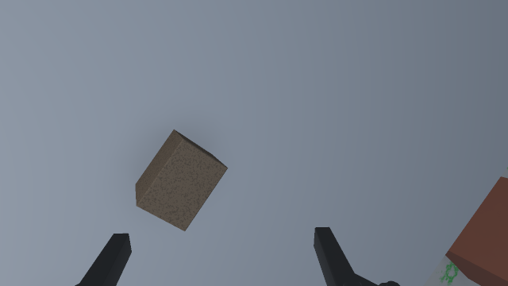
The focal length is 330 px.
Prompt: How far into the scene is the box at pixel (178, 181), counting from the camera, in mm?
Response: 259

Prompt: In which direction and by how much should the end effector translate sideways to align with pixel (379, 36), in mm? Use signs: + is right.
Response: 169

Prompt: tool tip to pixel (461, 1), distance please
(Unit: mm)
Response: 428

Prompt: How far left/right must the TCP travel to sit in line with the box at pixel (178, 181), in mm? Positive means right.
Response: -40

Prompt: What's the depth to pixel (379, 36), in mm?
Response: 373

